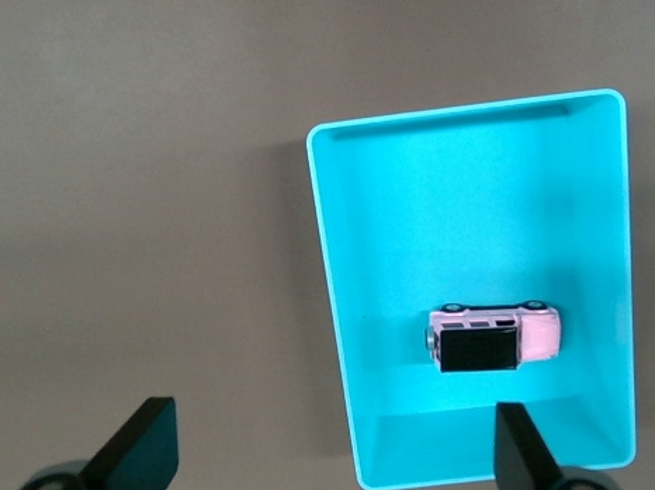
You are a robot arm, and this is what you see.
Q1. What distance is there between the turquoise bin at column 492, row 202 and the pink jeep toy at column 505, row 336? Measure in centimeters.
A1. approximately 13 cm

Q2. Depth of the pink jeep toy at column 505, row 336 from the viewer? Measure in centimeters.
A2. approximately 48 cm

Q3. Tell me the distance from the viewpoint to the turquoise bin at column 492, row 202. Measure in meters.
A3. approximately 0.52 m

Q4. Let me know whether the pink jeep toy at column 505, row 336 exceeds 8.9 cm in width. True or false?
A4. false

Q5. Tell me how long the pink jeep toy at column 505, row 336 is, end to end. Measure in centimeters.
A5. approximately 12 cm

